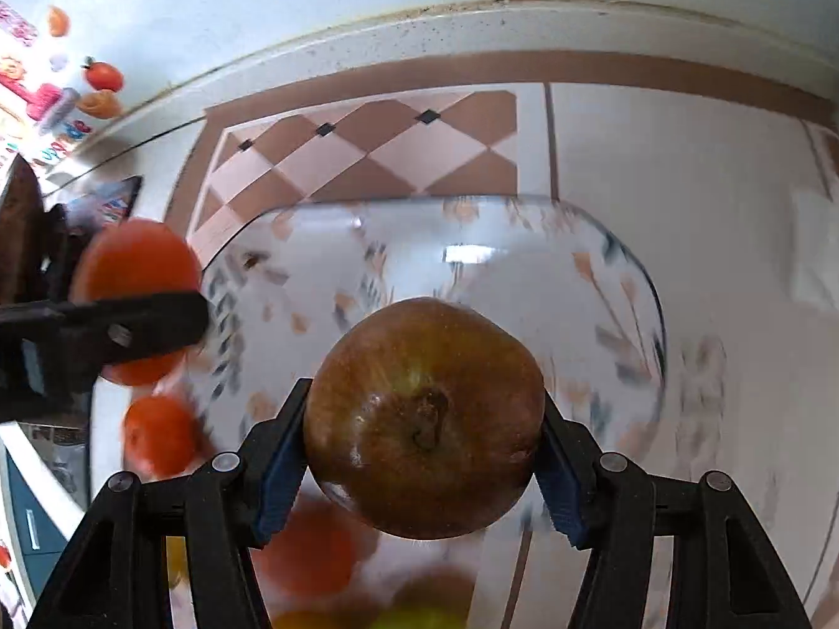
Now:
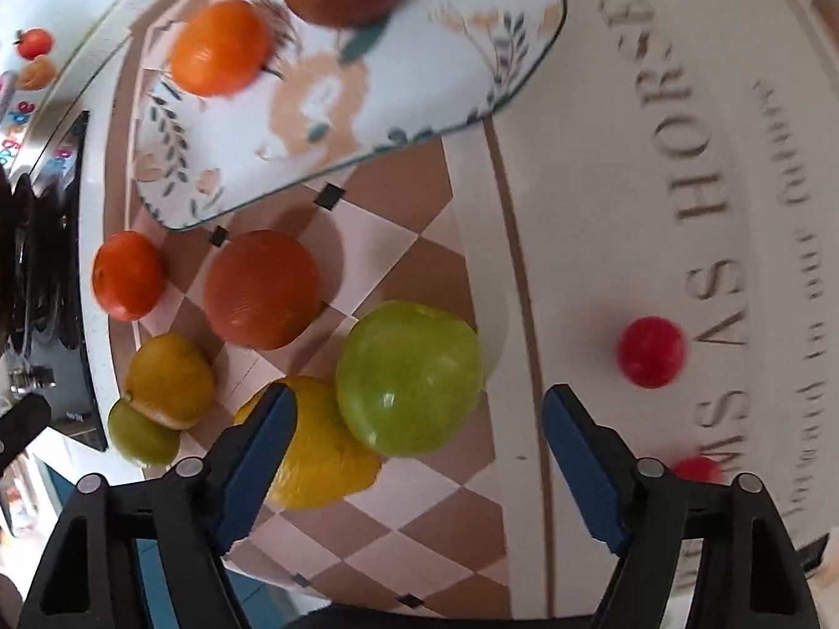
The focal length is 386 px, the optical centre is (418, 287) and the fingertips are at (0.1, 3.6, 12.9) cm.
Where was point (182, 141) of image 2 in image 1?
[238, 338]
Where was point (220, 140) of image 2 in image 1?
[278, 366]
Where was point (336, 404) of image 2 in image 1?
out of view
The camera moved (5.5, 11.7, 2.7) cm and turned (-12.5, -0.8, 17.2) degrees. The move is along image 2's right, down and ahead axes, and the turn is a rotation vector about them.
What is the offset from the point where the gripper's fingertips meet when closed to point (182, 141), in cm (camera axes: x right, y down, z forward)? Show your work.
Same point in image 1: (238, 338)
Lens distortion: too large to triangulate
Depth by eye: about 21.5 cm
Right of the camera: about -16.3 cm
Down from the camera: about -10.0 cm
From the fingertips = (right, down, depth) - fingertips = (-16.3, -10.0, 21.5) - (0.1, 3.6, 12.9) = (-16.4, -13.6, 8.6) cm
Would the fingertips close on that exact spot? no
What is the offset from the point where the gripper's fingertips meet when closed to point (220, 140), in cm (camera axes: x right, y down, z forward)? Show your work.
Same point in image 1: (278, 366)
Lens distortion: too large to triangulate
Depth by eye: about 20.4 cm
Right of the camera: about -12.3 cm
Down from the camera: about -9.1 cm
From the fingertips = (right, down, depth) - fingertips = (-12.3, -9.1, 20.4) - (0.1, 3.6, 12.9) = (-12.4, -12.7, 7.5) cm
Would the fingertips close on that exact spot? no
